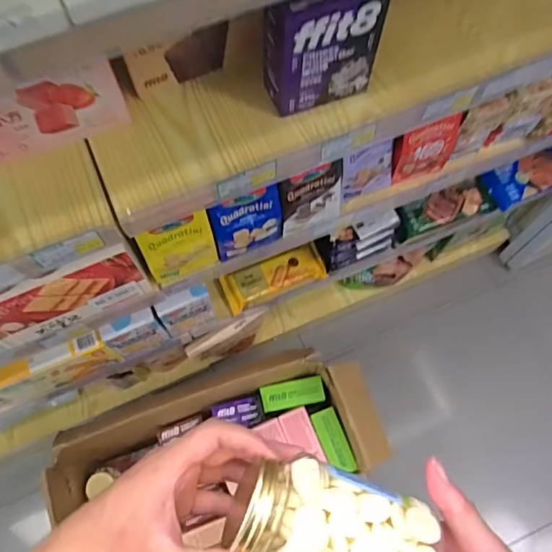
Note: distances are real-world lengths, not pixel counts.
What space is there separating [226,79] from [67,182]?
0.714ft

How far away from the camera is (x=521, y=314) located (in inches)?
62.35

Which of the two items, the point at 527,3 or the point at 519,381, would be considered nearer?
the point at 527,3

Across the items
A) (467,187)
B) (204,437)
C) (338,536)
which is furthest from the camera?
(467,187)

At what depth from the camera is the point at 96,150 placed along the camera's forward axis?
0.579 metres

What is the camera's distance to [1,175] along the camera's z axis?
56.4 centimetres

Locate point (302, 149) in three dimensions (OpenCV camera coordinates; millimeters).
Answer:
(29, -138, 570)

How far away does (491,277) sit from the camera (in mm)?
1616

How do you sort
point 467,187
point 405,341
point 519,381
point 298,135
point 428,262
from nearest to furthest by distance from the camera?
1. point 298,135
2. point 467,187
3. point 428,262
4. point 519,381
5. point 405,341

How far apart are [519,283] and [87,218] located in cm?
137.0

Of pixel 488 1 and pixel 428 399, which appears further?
pixel 428 399

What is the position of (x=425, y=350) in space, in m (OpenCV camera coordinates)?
(0.528, 0.264, 1.838)

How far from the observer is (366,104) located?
0.598 meters

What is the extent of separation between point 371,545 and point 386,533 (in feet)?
0.046

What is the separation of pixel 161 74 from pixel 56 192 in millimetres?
174

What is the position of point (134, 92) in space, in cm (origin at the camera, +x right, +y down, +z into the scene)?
(-16.0, -20.7, 58.7)

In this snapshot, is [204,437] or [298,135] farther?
[298,135]

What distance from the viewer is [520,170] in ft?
3.667

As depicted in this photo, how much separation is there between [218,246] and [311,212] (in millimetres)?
143

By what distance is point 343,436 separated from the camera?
3.672 ft

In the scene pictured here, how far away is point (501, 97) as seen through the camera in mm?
746

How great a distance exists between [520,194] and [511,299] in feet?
1.916

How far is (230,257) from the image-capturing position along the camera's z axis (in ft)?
2.503
